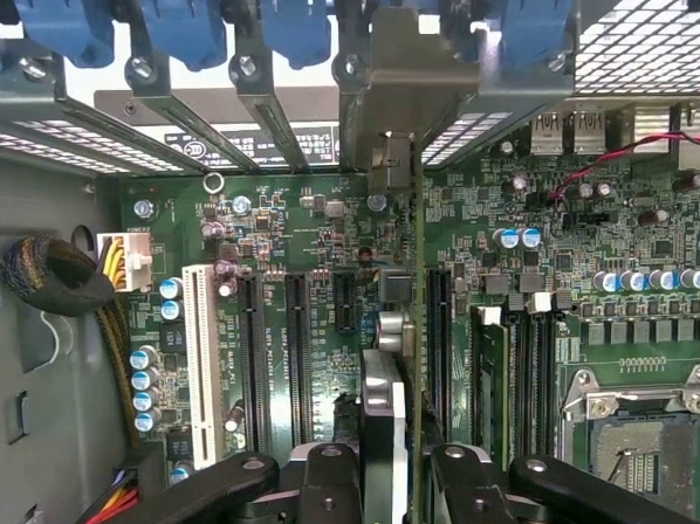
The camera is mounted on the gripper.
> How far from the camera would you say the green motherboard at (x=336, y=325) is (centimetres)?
19.9 cm
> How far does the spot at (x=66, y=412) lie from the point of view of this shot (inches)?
6.6 in
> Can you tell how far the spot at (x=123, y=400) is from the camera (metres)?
0.199 m
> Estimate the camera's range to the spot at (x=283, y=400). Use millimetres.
203 mm
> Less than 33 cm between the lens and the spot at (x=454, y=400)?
yep
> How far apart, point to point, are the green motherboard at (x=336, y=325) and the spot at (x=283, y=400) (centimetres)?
4.2 cm
